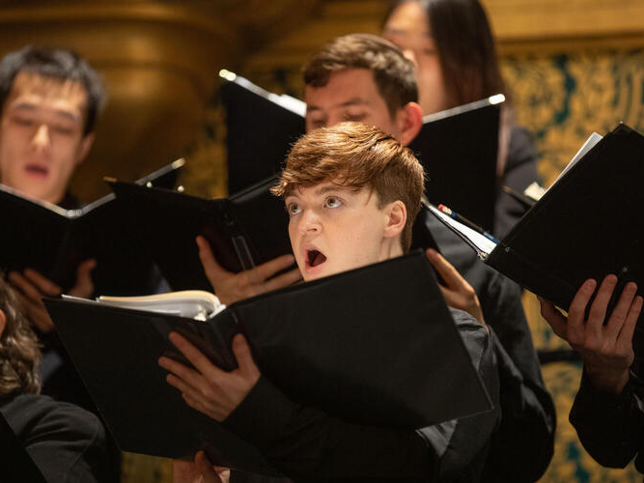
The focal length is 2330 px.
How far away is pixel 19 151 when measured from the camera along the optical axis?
19.2 feet

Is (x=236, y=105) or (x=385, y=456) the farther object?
(x=236, y=105)

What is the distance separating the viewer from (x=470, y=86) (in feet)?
18.6

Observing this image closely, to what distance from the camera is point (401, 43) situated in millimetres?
5800

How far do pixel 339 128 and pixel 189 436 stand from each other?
1.80ft

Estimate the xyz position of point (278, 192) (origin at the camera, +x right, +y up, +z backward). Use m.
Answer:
(-0.07, 0.08, -3.77)

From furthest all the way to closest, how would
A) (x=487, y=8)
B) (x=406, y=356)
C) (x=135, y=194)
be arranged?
(x=487, y=8) → (x=135, y=194) → (x=406, y=356)

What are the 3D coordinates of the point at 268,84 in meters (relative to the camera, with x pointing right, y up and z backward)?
(-0.17, 0.50, -7.45)

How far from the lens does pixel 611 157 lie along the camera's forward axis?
3.51 meters

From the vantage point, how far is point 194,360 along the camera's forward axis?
3.31m

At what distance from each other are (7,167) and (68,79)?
344 millimetres

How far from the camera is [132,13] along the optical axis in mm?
6931

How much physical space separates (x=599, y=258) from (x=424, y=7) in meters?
2.32

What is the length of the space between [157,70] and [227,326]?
389cm

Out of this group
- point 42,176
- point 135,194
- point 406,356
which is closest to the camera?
point 406,356

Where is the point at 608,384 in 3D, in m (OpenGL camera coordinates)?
(0.49, -0.25, -3.99)

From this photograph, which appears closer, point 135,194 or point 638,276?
point 638,276

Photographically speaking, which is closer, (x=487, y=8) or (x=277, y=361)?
(x=277, y=361)

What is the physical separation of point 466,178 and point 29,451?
1.01m

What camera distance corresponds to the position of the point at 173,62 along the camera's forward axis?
7.05m

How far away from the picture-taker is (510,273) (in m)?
3.58

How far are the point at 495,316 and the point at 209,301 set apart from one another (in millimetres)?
895

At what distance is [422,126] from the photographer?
455 centimetres
